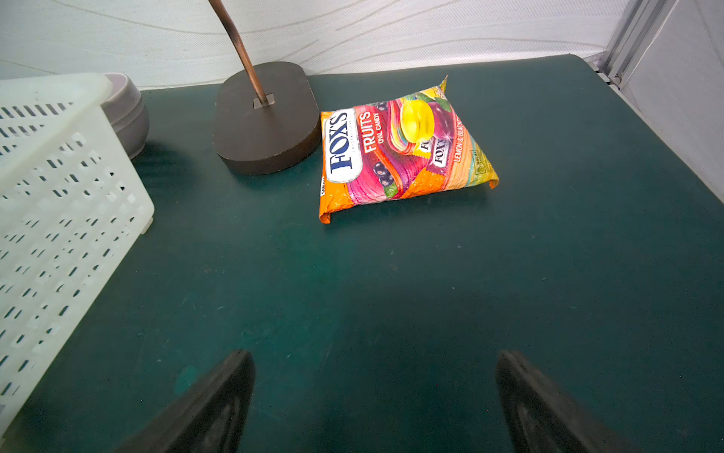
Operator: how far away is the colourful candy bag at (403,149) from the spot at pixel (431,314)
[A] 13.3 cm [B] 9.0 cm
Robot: A
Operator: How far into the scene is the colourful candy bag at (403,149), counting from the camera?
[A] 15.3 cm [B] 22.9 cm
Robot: B
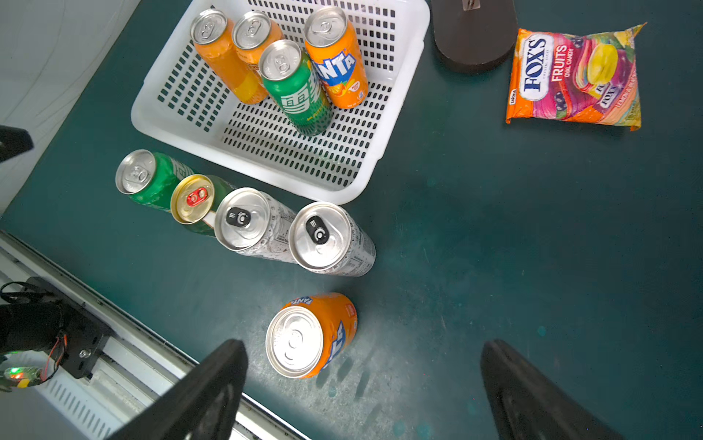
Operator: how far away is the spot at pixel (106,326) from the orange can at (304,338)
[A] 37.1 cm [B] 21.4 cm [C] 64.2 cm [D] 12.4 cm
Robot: A
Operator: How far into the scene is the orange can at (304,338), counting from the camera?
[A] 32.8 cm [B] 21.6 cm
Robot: B
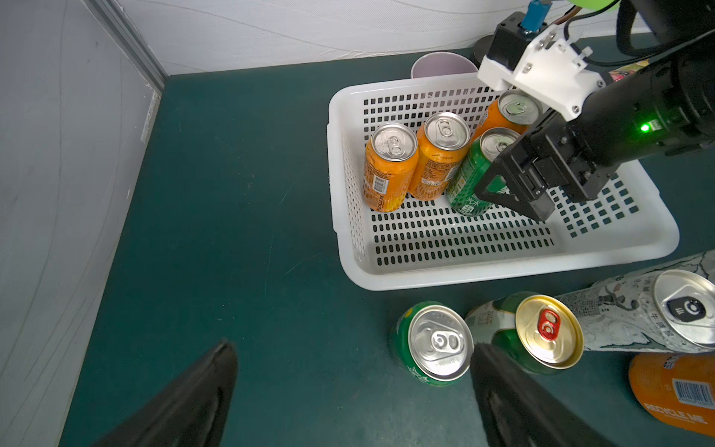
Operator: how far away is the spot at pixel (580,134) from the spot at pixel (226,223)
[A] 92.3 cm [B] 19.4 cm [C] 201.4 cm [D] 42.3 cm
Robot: D
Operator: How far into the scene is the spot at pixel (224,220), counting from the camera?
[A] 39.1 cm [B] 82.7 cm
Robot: A
